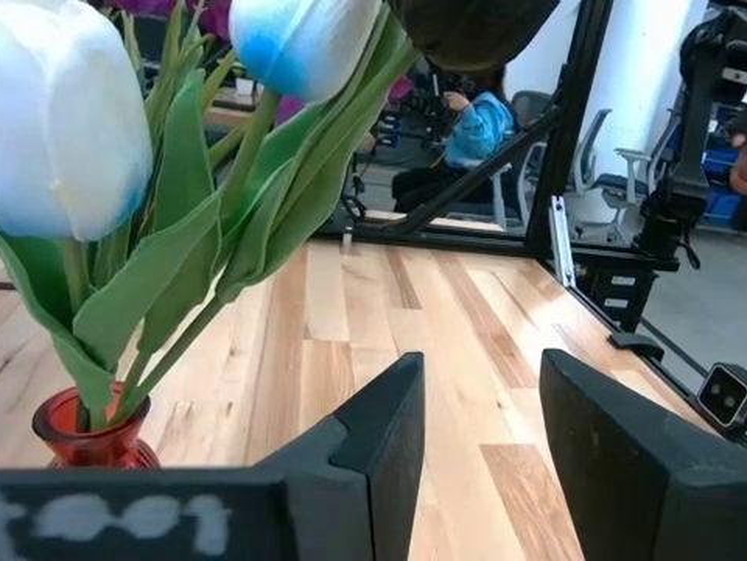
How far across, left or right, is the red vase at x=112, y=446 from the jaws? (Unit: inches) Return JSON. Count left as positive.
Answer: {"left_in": 5.2}
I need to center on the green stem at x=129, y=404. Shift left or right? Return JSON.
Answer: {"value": "left"}
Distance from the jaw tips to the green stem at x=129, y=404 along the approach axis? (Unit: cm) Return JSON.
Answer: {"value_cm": 5.7}
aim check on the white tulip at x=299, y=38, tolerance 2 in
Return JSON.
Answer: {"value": false}
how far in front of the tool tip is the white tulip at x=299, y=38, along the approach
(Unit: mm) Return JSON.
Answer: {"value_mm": 19}
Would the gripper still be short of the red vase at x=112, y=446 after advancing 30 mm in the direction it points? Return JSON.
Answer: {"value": true}
